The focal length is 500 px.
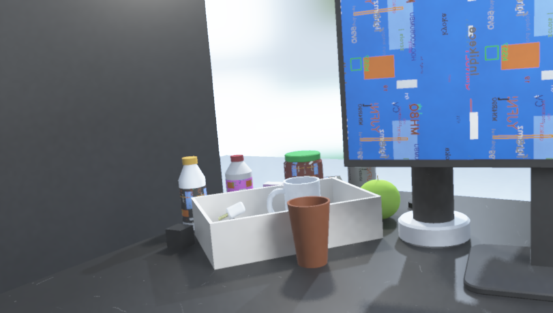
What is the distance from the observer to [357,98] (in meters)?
0.74

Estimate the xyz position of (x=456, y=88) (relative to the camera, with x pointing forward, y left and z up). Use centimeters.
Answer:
(68.3, -24.5, 9.2)

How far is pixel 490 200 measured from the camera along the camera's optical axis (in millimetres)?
1065

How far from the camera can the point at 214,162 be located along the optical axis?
1.54m

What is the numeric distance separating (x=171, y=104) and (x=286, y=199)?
23.15 inches

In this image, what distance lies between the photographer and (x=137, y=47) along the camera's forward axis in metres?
1.30

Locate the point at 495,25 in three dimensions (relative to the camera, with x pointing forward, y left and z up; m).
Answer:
(0.650, -0.283, 0.170)

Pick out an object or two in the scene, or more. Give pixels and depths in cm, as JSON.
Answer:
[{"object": "cup", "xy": [310, 229], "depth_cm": 75.3}, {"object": "bottle", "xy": [190, 187], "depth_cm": 100.2}, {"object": "charger", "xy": [233, 211], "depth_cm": 91.1}]

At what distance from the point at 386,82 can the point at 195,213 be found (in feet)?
1.43

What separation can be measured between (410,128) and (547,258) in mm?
253

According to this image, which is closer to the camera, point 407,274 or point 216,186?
point 407,274

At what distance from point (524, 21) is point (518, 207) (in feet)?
1.60

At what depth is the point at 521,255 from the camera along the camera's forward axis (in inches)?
28.66

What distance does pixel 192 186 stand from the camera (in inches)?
39.45

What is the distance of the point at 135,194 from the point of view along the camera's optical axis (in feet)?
4.31

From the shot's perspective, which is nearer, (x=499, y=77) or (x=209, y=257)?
(x=499, y=77)

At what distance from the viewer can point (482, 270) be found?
2.251 feet
